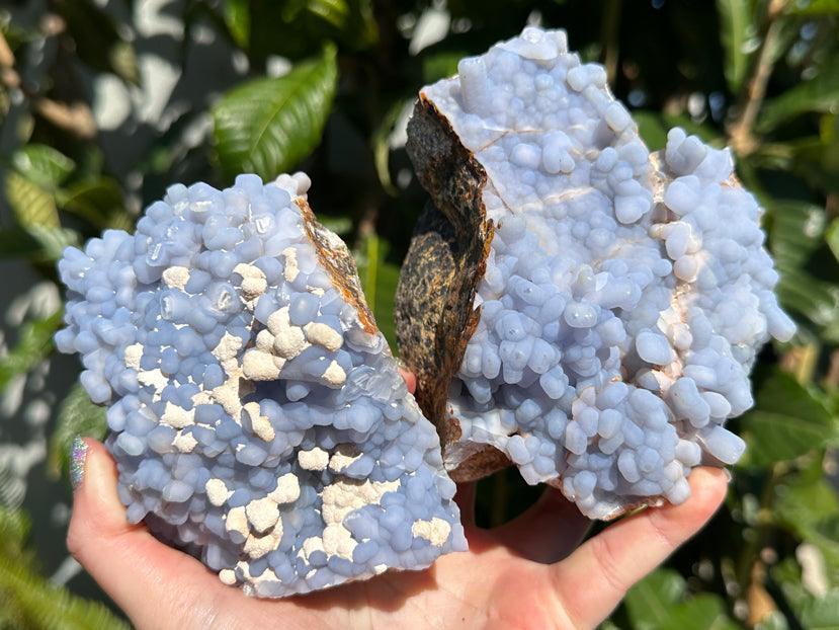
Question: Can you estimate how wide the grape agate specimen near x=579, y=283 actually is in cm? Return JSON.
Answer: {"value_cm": 8.8}

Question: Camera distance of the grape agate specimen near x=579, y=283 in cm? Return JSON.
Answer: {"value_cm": 22.0}

